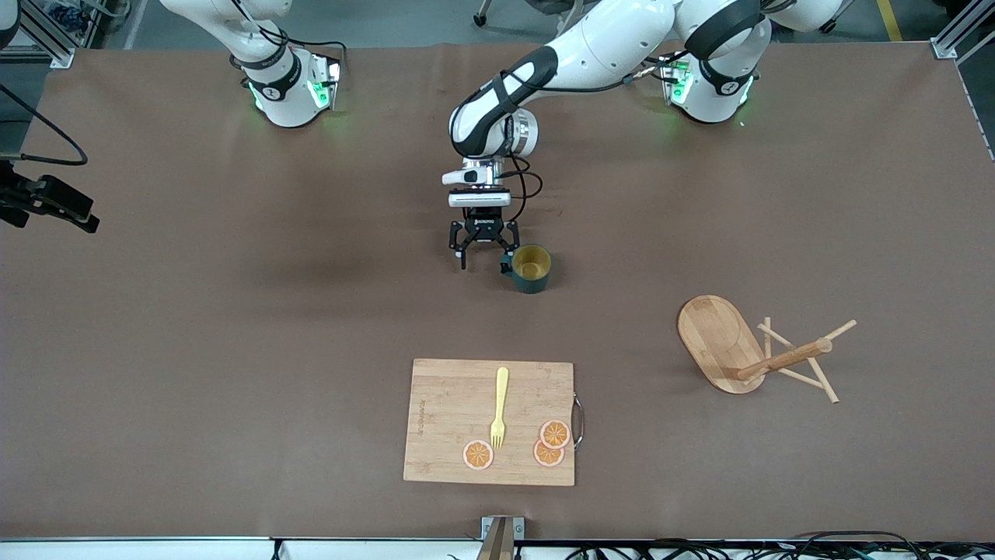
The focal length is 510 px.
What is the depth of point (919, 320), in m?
1.08
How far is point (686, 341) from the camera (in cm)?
107.7
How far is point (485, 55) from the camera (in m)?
1.35
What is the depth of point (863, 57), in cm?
134.2
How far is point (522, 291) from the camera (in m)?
1.12
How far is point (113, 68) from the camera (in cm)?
135.8
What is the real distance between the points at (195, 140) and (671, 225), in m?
1.18
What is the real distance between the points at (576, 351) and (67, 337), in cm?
109.3
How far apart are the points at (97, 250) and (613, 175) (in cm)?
121.4
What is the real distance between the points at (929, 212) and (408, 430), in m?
1.26
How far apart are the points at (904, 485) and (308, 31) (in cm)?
272.3
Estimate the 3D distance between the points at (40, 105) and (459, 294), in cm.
119.9
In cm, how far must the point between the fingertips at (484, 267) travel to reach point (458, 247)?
7.1
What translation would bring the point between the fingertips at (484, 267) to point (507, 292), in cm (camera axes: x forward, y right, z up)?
3.1, 4.9, -5.4
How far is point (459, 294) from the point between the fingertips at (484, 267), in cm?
8.5
